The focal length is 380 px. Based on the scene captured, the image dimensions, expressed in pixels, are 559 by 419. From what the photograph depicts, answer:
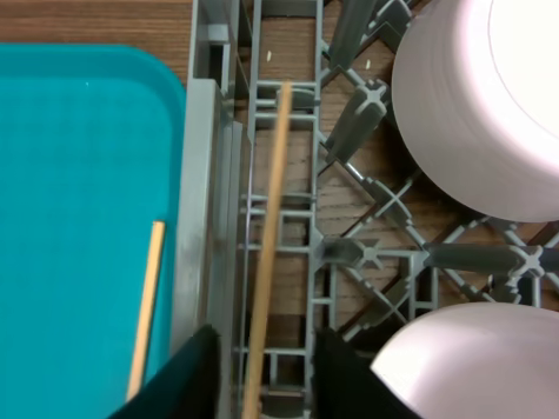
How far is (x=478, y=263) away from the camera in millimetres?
160

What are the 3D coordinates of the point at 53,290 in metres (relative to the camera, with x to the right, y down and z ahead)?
(-0.129, 0.046, 0.212)

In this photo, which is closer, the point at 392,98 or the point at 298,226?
the point at 392,98

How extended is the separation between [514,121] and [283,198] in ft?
0.354

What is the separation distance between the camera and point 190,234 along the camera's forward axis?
117 mm

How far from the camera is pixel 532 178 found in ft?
0.453

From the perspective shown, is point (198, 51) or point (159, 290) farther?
point (159, 290)

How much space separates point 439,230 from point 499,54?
10.3 centimetres

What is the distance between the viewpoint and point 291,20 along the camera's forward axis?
22.7 centimetres

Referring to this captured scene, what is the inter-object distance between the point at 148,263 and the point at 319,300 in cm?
9.4

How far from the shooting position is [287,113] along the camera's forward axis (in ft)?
0.681

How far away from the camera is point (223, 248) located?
0.149 m

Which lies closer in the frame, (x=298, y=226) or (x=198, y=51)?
(x=198, y=51)

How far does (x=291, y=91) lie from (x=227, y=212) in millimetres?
87

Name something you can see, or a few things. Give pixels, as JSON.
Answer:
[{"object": "bowl", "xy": [504, 363]}]

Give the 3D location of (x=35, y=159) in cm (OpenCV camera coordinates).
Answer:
(-14.5, -3.0, 22.0)

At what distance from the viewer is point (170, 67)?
22.8 cm

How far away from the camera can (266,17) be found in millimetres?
226
